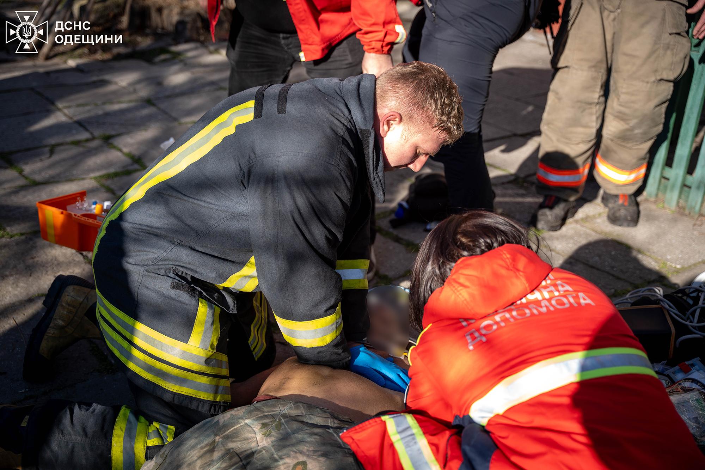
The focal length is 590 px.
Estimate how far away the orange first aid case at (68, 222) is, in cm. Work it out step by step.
Edges: (39, 220), (101, 221)
Real size ≈ 26.7 cm
Size in the image = √((101 − 39)² + (221 − 220)²) = 62 px
Depth = focal length × real size ÷ size in the image = 590 × 26.7 ÷ 62 = 254.1 cm
